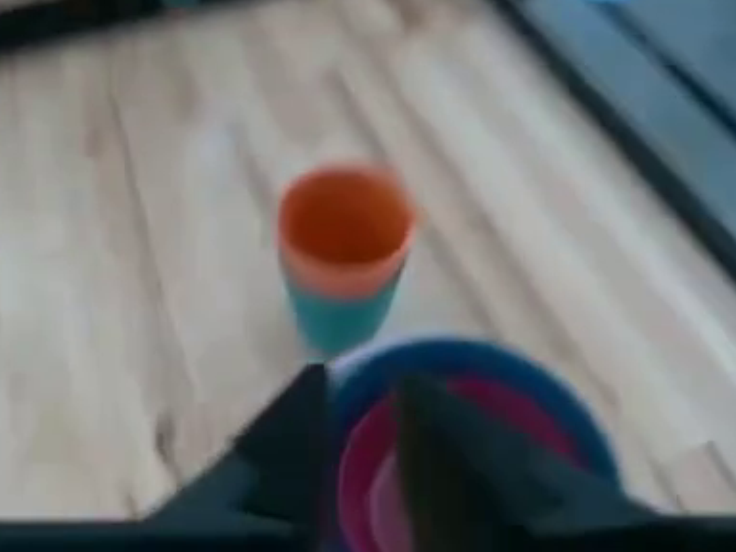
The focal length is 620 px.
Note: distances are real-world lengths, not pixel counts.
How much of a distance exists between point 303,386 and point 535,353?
1.303 ft

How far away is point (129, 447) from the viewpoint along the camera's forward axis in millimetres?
409

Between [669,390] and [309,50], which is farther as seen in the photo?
[309,50]

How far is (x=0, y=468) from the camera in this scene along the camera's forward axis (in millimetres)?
395

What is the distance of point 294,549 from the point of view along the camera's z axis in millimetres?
46

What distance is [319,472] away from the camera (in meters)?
0.068

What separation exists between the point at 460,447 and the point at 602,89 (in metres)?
0.607

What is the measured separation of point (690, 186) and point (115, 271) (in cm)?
47.7

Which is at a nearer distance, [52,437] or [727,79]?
[52,437]

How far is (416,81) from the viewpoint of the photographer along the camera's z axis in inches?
24.80

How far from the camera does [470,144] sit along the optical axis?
582 mm

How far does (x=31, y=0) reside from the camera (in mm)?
663

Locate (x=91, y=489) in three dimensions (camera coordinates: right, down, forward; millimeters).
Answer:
(-182, 141, 391)

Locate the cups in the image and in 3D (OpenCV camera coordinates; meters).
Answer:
[345,252], at (-0.016, -0.016, 0.425)

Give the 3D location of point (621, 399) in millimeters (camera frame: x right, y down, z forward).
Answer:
(175, 86, 449)

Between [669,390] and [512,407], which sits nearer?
[512,407]

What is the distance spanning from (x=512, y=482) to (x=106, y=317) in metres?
0.453

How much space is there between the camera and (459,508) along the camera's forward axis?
7.4 centimetres
